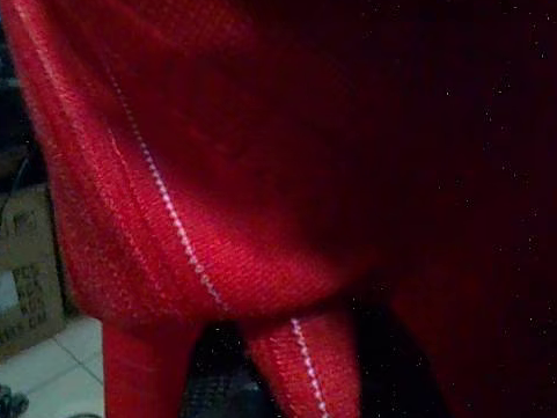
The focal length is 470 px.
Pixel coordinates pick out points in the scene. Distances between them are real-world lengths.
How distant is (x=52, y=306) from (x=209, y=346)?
1122 mm

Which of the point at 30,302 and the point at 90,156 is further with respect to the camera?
the point at 30,302

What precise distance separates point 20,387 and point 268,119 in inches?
43.52

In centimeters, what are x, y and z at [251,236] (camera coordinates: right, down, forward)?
(-0.3, 0.4, 6.1)

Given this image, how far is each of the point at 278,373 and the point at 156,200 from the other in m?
0.028

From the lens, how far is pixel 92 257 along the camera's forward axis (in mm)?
68

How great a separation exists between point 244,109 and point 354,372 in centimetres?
3.8

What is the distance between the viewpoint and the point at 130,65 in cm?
6.0

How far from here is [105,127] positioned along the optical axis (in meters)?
0.061

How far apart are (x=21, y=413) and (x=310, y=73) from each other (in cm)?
106.7

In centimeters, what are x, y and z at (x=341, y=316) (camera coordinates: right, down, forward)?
(0.9, 1.5, 6.5)

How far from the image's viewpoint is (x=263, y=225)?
0.204ft

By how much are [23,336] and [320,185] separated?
1141 mm

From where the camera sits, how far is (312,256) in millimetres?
62

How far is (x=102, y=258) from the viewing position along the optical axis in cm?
6.5

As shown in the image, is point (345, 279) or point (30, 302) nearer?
point (345, 279)

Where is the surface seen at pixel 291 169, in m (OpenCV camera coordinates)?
(0.002, -0.005, 0.063)

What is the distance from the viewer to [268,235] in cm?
6.2

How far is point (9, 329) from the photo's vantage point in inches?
38.42

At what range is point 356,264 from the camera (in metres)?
0.065
